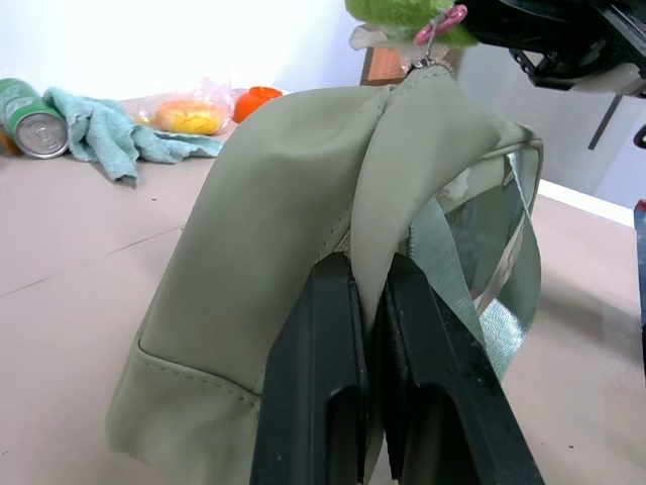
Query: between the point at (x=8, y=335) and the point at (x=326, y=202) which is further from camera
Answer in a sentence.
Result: When the point at (x=8, y=335) and the point at (x=326, y=202) are compared by camera distance, the farther is the point at (x=8, y=335).
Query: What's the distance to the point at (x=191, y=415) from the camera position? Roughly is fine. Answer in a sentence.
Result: The point at (x=191, y=415) lies at roughly 0.11 metres from the camera.
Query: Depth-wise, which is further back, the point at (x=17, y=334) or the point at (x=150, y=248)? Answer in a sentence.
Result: When the point at (x=17, y=334) and the point at (x=150, y=248) are compared by camera distance, the farther is the point at (x=150, y=248).
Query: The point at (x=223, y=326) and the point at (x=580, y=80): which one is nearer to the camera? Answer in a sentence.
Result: The point at (x=223, y=326) and the point at (x=580, y=80) differ in depth, and the closer of them is the point at (x=223, y=326).
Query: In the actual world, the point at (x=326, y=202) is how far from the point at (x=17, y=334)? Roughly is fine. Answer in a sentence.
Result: distance from the point at (x=326, y=202) to the point at (x=17, y=334) is roughly 0.24 metres
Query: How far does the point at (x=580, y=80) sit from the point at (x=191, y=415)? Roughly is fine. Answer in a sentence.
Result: Measured in 3D, the distance from the point at (x=191, y=415) to the point at (x=580, y=80) is 0.24 metres.
